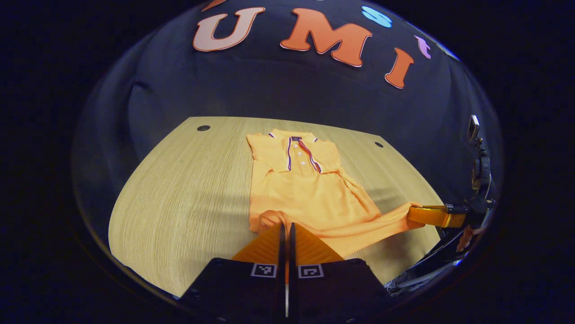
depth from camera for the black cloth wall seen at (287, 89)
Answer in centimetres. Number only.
55.6
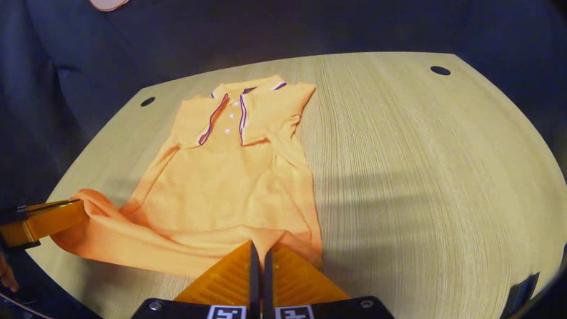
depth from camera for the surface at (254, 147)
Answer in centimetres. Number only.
33.8
